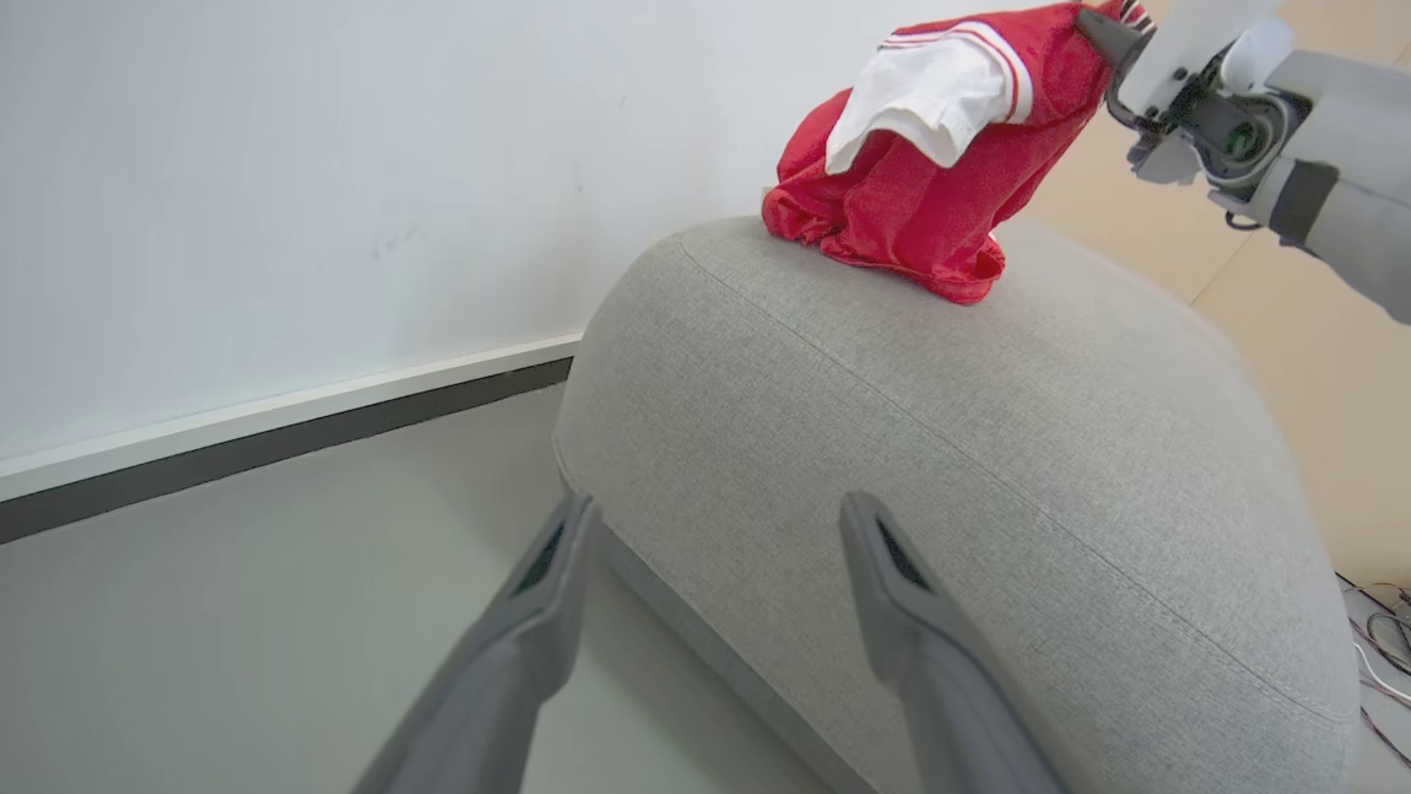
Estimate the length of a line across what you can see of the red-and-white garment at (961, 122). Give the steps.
Real size ≈ 13.8 cm
Opposite edges: (866, 65), (1047, 173)
Size in the image = √((1047 − 866)² + (173 − 65)²) = 211 px
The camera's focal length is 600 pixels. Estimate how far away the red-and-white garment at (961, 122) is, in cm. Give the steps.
Depth = focal length × real size ÷ size in the image = 600 × 13.8 ÷ 211 = 39.2 cm
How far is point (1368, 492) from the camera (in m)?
1.08
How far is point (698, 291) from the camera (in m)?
0.41
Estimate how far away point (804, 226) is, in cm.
43.3
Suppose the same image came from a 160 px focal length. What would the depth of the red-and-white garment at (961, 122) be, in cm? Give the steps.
Depth = focal length × real size ÷ size in the image = 160 × 13.8 ÷ 211 = 10.5 cm
